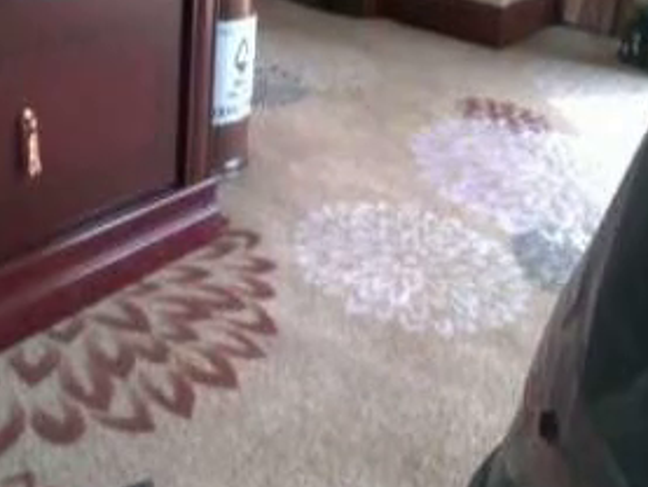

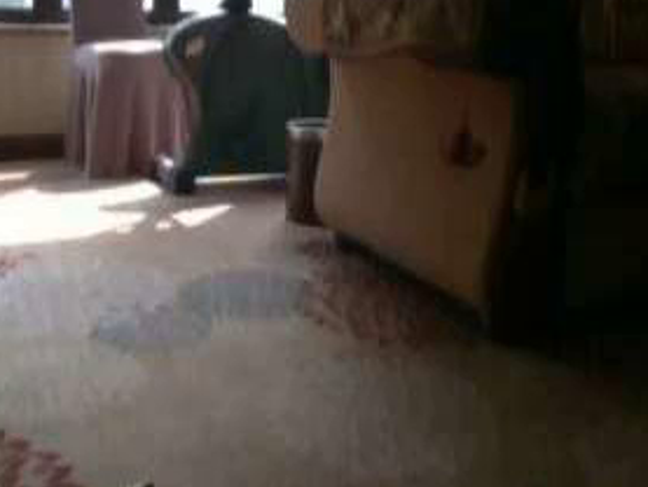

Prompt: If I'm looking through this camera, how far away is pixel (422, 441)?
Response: About 1326 millimeters.

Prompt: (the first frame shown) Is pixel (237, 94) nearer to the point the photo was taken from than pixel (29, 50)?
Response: No.

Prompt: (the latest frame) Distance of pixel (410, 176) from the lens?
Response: That's 1965 millimeters.

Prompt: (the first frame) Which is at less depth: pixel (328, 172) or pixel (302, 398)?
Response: Pixel (302, 398) is closest.

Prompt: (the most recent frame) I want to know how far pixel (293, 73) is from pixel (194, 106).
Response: Somewhere around 449 millimeters.

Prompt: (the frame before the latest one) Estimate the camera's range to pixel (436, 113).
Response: It's 1624 millimeters away.

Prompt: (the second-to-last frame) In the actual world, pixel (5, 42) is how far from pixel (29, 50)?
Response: It's about 28 millimeters.

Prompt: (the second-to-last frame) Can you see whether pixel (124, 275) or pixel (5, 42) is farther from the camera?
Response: Pixel (124, 275).

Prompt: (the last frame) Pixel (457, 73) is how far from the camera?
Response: The depth is 1770 millimeters.

